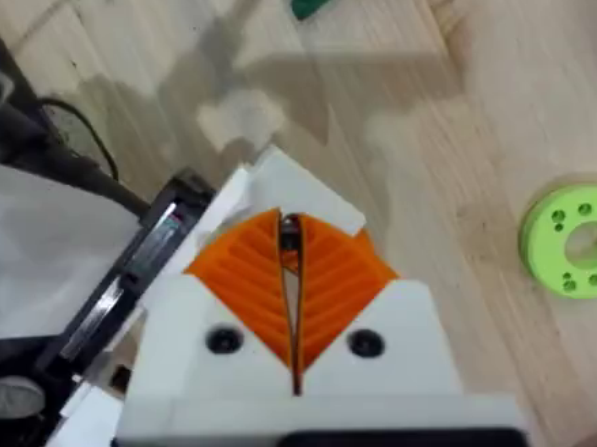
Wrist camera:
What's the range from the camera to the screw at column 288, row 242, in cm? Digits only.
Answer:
16
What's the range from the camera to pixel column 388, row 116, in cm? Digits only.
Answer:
37
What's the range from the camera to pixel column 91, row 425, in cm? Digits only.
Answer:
23
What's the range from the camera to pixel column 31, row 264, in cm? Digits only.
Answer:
16
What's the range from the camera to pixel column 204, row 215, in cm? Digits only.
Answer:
20
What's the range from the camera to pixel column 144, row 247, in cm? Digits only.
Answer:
20
